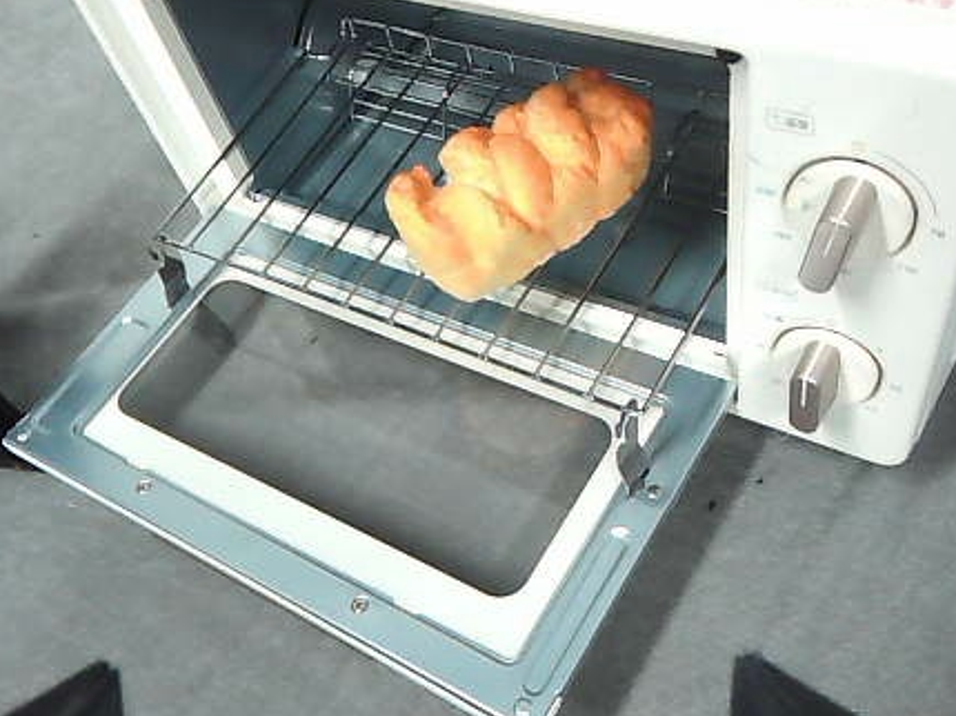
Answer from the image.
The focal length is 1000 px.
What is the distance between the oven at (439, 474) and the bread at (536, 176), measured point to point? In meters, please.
Around 0.143 m
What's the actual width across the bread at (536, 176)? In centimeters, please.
Around 5.7 cm
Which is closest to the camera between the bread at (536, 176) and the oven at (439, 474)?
The bread
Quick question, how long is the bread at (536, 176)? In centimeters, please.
Around 11.0 cm
